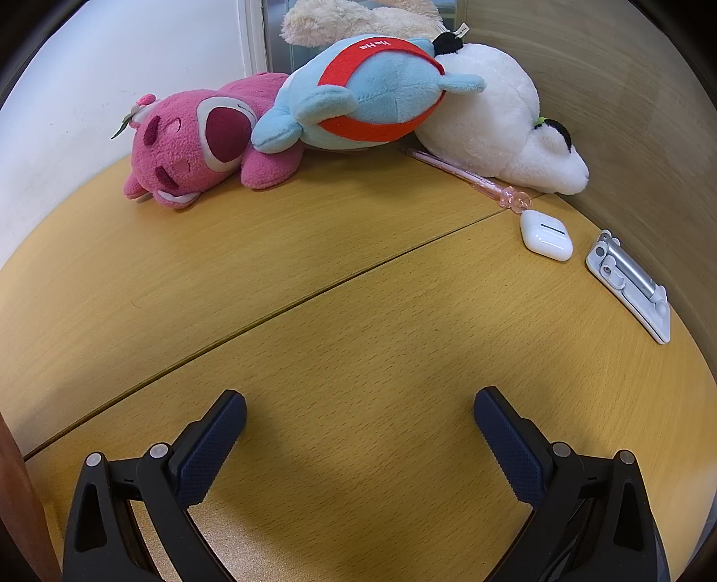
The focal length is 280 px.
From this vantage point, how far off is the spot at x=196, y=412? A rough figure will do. 109 mm
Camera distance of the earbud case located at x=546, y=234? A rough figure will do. 160 mm
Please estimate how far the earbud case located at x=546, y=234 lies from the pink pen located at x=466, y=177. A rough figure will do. 98 mm
